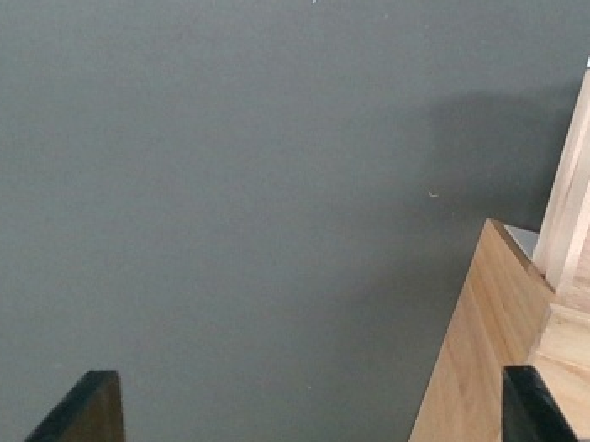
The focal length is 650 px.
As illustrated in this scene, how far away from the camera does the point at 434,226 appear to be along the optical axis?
0.605m

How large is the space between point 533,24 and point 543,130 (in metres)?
0.096

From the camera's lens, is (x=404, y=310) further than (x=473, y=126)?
Yes

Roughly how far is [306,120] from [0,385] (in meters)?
0.412

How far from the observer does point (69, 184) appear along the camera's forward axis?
627mm

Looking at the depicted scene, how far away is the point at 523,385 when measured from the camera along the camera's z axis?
138 mm

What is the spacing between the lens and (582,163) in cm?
42.4

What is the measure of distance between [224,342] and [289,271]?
99 mm

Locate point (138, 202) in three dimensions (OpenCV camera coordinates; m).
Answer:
(-0.145, -0.018, 0.626)

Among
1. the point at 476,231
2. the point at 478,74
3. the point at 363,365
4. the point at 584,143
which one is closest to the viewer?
the point at 584,143

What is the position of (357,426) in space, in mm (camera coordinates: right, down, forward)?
(64, 206, 673)

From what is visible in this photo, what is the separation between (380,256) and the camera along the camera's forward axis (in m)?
0.618

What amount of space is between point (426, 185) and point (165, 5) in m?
0.283

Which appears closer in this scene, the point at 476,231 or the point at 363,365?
the point at 476,231

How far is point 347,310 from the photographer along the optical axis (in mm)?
638

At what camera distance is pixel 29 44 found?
592 millimetres

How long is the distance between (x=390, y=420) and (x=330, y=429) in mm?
62

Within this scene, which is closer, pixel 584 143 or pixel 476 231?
pixel 584 143

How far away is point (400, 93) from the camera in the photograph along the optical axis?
1.878ft

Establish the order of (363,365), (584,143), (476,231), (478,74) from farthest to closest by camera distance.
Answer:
(363,365) → (476,231) → (478,74) → (584,143)

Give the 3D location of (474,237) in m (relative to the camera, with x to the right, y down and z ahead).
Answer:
(0.170, 0.016, 0.604)

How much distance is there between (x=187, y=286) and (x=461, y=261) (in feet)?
0.864

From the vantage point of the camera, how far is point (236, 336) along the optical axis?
657 mm
